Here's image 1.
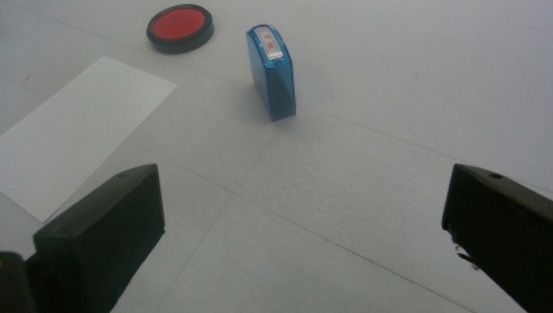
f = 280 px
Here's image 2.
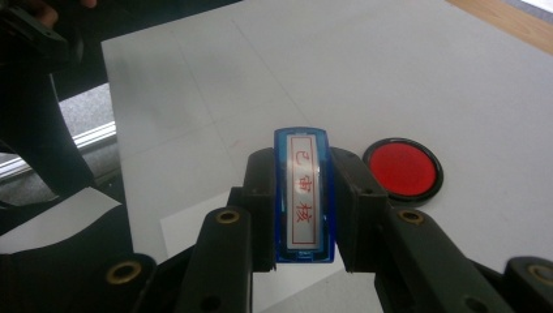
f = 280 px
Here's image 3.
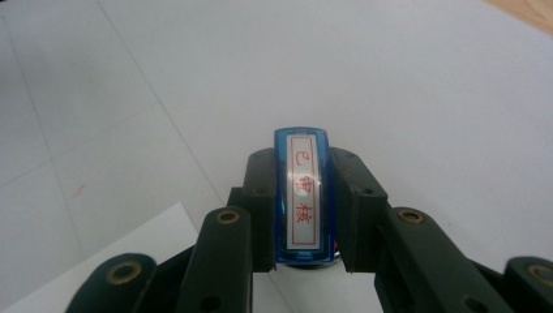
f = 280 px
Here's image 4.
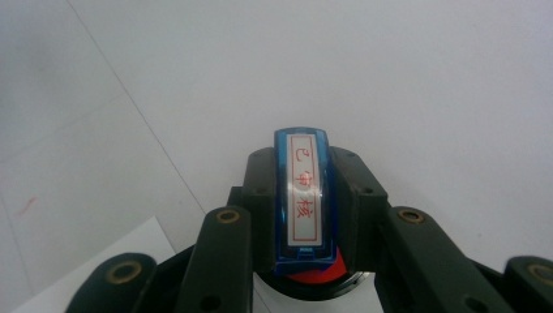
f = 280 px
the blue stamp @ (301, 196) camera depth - 8.7 cm
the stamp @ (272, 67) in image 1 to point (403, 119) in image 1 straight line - 10.9 cm
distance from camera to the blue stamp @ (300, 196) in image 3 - 8.5 cm
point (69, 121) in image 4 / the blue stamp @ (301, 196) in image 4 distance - 18.0 cm
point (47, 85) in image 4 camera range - 20.1 cm
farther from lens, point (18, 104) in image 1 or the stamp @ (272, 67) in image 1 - Point (18, 104) in image 1
